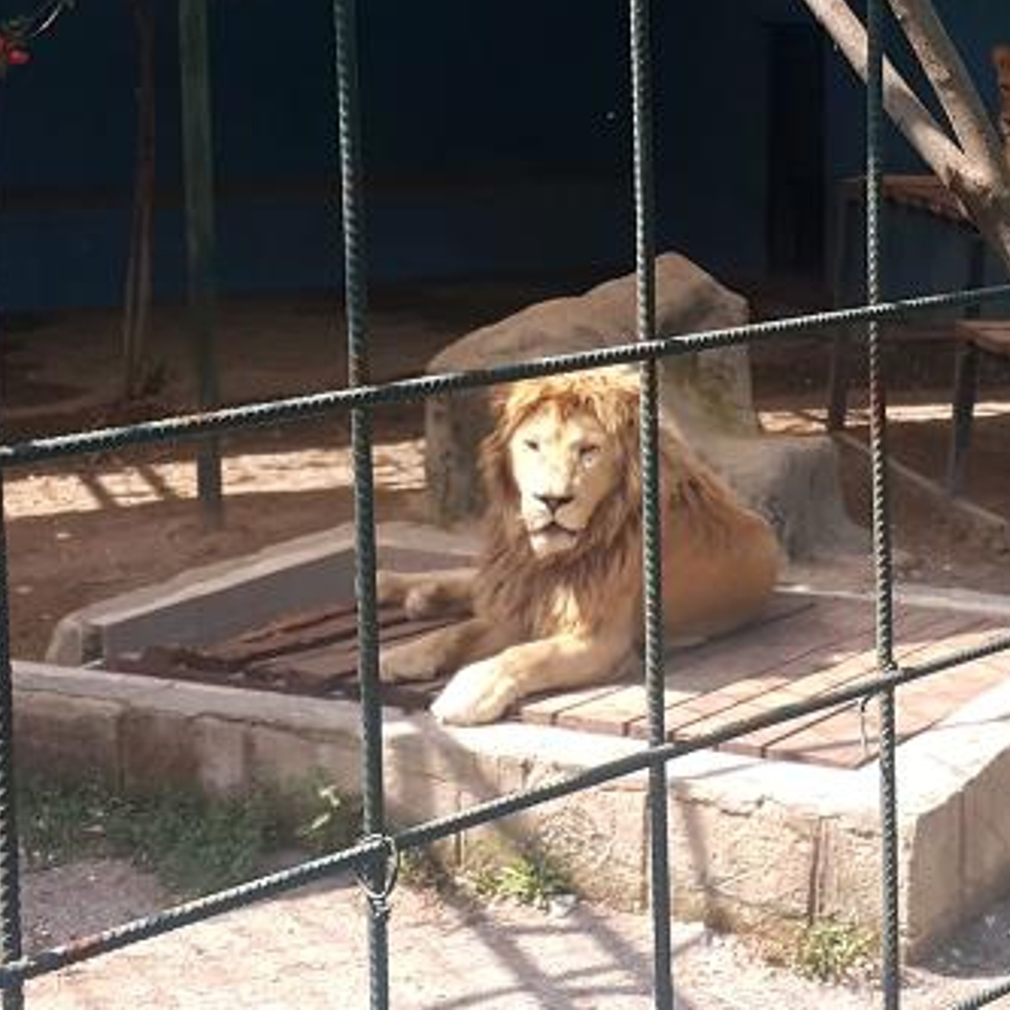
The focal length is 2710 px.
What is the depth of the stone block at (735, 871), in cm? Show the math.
Opposite edges: (670, 863), (817, 863)
True span ≈ 26.6 cm
Span in pixels = 817 − 670 = 147 px
Distance = focal length × true span ÷ span in pixels = 2710 × 26.6 ÷ 147 = 490.4 cm
